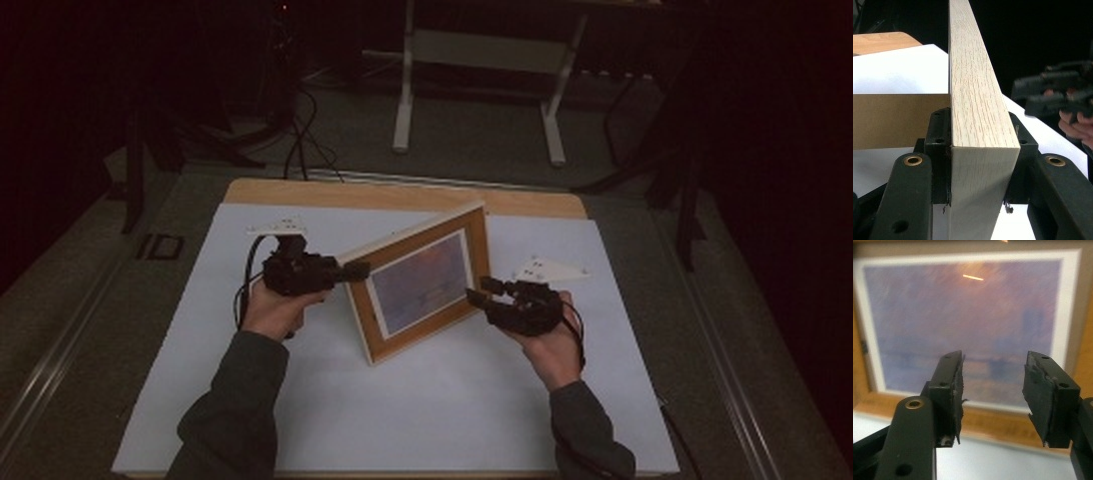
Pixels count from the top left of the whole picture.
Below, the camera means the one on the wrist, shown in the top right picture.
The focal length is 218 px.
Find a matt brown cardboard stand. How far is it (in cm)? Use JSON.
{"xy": [869, 122], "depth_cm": 24.2}
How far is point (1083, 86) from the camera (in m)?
0.259
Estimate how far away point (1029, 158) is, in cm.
7.7
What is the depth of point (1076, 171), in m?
0.067
